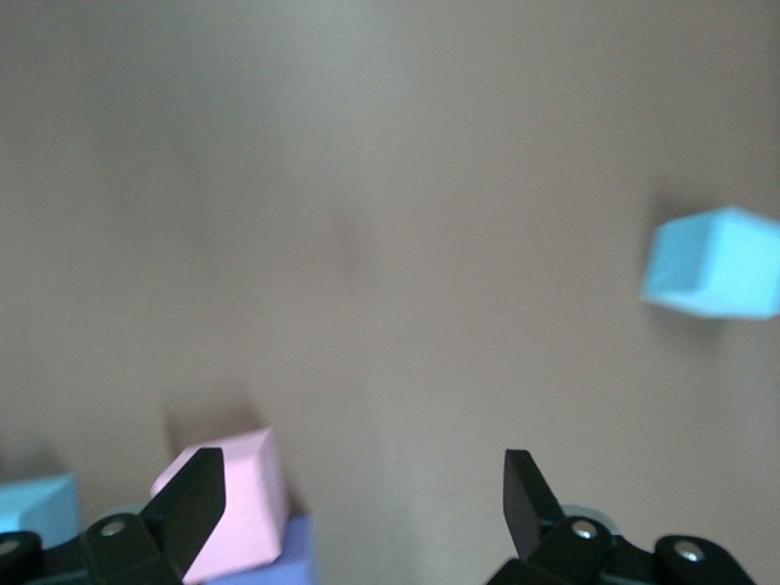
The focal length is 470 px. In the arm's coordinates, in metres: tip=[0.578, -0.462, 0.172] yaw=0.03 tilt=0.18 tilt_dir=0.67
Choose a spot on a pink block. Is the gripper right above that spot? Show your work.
Pink block: pixel (238, 500)
Where the gripper would land: (344, 389)
Error right in the picture ≈ -0.064 m
Error up in the picture ≈ -0.049 m
Picture right, in the arm's axes = (cos(yaw), sin(yaw)) = (cos(0.03), sin(0.03)) = (1.000, 0.030)
Picture up, in the arm's axes = (-sin(yaw), cos(yaw)) = (-0.030, 1.000)
Move = error right · picture right + error up · picture up = -0.064 · (1.000, 0.030) + (-0.049) · (-0.030, 1.000) = (-0.063, -0.051) m
Goal = tip + move = (0.578, -0.462) + (-0.063, -0.051) = (0.515, -0.513) m
Distance to move = √((-0.063)² + (-0.051)²) = 0.081 m
Lined up (within 0.02 m)? 0.081 ≥ 0.02, so no
